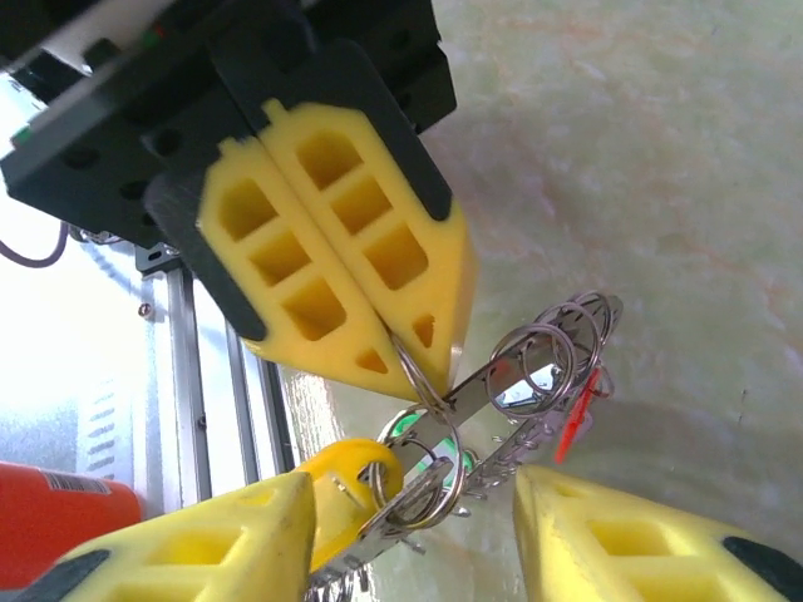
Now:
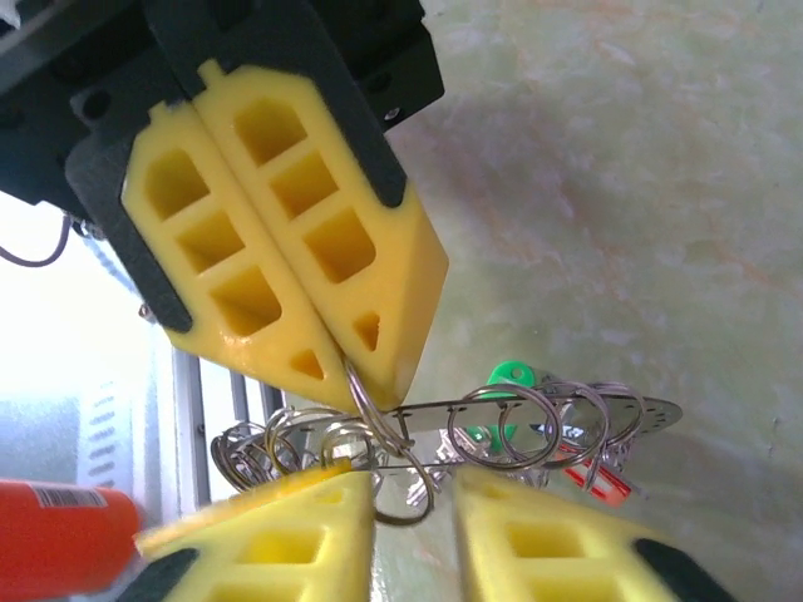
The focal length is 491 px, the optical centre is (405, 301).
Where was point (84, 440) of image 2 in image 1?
[83, 437]
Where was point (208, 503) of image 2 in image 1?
[209, 494]
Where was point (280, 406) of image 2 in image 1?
[280, 397]
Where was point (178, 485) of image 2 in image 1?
[180, 477]
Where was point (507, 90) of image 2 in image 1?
[490, 103]
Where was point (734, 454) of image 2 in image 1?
[708, 423]
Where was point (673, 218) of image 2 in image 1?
[645, 215]
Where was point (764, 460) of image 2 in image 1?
[735, 427]
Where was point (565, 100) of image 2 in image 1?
[544, 112]
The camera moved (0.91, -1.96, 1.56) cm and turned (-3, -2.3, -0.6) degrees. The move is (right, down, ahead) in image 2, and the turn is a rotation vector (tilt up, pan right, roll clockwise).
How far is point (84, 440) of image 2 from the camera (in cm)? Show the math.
Match in image 1: (83, 437)
Lens distortion: small
Corrected for the turn = (83, 437) rotated by (3, 2.3, 0.6) degrees = (113, 404)
Disparity in y = 404 - 440 = -36 px
Pixels from centre = 404 - 301 = 103 px
Depth = (focal length * move down - pixels from centre * move ahead) / disparity = (491 * (-1.96) - 103 * 1.56) / (-36) = (-962.36 - 160.68) / (-36) = -1123.04 / (-36) = 31.2 cm
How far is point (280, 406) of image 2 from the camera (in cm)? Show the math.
Match in image 1: (280, 397)
Lens distortion: small
Corrected for the turn = (280, 397) rotated by (3, 2.3, 0.6) degrees = (301, 369)
Disparity in y = 369 - 406 = -37 px
Pixels from centre = 369 - 301 = 68 px
Depth = (focal length * move down - pixels from centre * move ahead) / disparity = (491 * (-1.96) - 68 * 1.56) / (-37) = (-962.36 - 106.08) / (-37) = -1068.44 / (-37) = 28.9 cm
